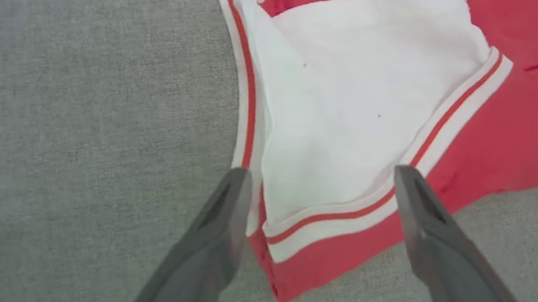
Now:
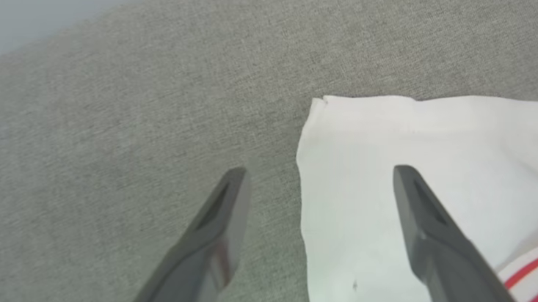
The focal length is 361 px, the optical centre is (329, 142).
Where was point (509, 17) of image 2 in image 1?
out of view
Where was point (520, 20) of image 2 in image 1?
out of view
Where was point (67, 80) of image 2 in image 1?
out of view
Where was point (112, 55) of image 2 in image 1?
out of view
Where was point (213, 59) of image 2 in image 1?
out of view
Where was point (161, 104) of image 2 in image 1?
out of view
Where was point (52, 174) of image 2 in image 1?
out of view
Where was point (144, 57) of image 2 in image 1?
out of view
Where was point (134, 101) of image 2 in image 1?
out of view
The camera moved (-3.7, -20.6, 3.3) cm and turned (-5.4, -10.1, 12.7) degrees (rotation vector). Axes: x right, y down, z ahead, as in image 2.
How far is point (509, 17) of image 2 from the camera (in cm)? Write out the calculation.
Same point in image 1: out of view, so can't triangulate
Estimated depth: about 20.6 cm
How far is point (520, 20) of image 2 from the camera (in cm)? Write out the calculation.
Same point in image 1: out of view, so can't triangulate
Estimated depth: about 20.5 cm
